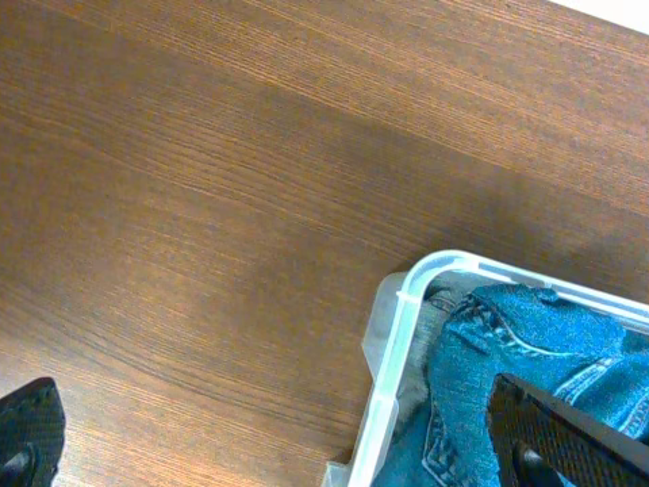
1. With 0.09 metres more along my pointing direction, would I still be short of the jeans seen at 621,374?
yes
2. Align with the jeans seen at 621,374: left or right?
right
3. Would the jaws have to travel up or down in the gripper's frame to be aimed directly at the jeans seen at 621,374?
down
